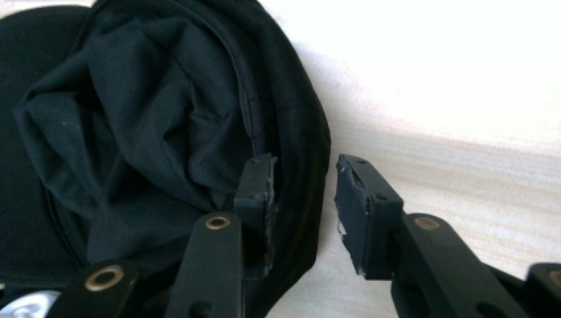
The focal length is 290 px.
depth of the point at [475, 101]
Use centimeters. 14.9 centimeters
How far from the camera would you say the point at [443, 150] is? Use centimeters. 15.3 centimeters
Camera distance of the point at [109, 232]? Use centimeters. 15.3 centimeters
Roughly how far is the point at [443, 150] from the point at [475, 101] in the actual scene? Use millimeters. 29 millimeters
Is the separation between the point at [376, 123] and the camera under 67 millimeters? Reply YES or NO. NO
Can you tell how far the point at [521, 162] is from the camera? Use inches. 5.5 inches
